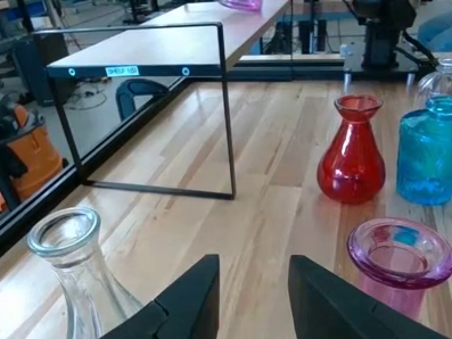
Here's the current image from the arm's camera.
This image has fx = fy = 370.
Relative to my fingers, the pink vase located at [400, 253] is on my right.
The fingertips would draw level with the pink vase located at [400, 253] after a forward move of 20 mm.
